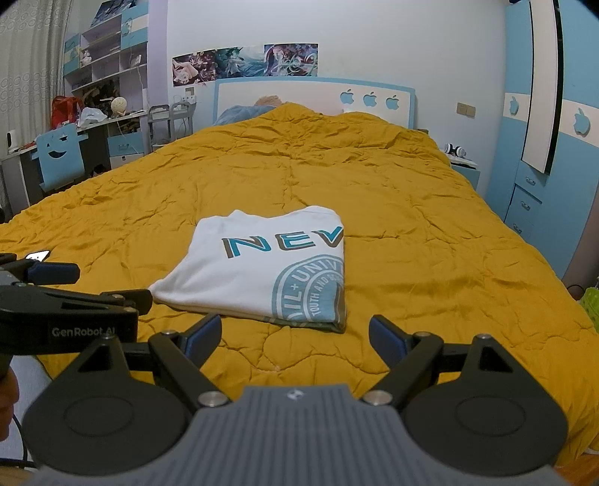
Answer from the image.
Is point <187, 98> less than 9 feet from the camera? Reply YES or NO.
YES
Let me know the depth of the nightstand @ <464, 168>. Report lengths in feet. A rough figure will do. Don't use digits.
Five feet
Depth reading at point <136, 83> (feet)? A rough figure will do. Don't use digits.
Six feet
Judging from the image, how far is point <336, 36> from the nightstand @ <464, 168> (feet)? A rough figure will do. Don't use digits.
Four feet
